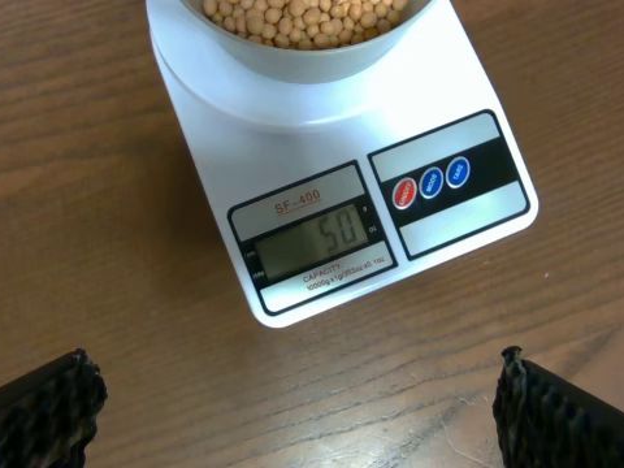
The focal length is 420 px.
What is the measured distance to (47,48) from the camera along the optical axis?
0.23 meters

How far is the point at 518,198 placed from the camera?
0.701ft

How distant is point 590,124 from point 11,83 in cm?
32.1

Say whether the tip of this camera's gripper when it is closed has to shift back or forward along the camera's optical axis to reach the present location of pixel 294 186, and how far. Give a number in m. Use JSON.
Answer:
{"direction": "forward", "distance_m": 0.109}

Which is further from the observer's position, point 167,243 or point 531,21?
point 531,21

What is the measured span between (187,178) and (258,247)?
57mm

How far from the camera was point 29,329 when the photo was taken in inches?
8.16

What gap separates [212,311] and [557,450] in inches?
6.48

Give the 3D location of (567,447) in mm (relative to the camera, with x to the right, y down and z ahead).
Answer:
(46, 38, 76)

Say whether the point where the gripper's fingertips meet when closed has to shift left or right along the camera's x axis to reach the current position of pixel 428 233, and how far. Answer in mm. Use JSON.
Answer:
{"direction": "right", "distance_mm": 60}

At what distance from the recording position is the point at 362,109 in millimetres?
207

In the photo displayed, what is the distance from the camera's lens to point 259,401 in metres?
0.21

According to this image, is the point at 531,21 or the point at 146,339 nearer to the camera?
the point at 146,339

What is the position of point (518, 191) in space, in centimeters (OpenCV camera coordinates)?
(10.3, -2.1, 21.4)

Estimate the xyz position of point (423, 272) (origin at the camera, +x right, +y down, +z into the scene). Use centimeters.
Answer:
(5.8, 2.0, 22.2)

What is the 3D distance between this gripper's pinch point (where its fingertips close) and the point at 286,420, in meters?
0.13

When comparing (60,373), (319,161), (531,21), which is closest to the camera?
(60,373)

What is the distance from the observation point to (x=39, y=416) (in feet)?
0.25

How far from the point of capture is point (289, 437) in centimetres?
20.7

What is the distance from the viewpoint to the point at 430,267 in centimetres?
22.2

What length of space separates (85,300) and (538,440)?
0.20 meters

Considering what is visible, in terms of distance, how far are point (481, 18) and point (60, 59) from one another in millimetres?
238

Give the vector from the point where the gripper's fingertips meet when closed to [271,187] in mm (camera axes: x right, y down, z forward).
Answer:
(-17, -56, 107)

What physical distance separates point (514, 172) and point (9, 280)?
10.30 inches

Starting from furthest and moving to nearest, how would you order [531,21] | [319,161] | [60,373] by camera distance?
[531,21]
[319,161]
[60,373]

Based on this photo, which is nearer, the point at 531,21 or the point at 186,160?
the point at 186,160

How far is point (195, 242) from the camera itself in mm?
217
